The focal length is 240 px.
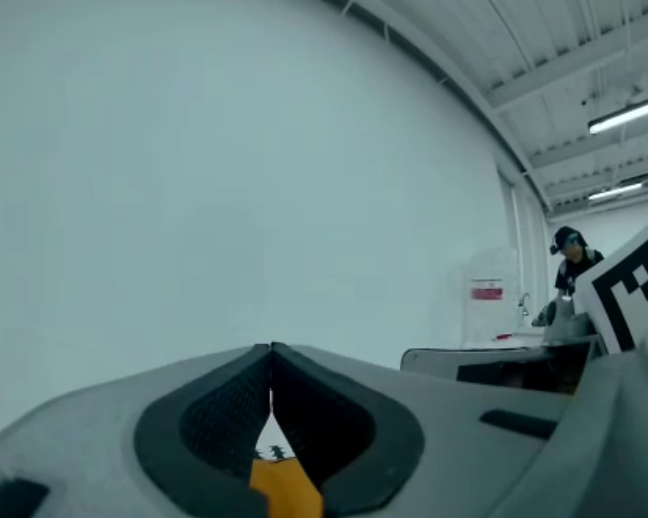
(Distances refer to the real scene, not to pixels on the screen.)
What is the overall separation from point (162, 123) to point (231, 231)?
14.29 inches

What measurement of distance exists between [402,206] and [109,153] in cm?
107.7

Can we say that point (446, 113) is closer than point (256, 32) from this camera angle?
No

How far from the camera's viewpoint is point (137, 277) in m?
0.435

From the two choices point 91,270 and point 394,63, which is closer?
point 91,270

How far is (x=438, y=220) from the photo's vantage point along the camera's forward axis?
1.211m

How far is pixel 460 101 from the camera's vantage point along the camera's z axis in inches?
71.62

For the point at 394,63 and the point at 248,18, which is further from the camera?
the point at 394,63

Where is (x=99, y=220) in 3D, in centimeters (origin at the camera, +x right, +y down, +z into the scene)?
(-50.3, -7.6, 38.0)

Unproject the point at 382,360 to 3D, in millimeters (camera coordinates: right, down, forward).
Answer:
(224, 375, 887)

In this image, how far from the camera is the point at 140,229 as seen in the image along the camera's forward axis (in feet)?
1.447

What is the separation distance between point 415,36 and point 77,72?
187.4cm

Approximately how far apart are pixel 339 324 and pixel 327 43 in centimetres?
124.3

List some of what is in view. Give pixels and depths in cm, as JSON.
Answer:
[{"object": "plain white wall", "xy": [143, 140], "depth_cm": 44.1}]

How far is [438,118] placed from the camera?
142.8 cm

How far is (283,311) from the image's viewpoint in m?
0.659

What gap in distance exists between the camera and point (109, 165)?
0.389 meters

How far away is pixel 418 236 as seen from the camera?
1.079 m
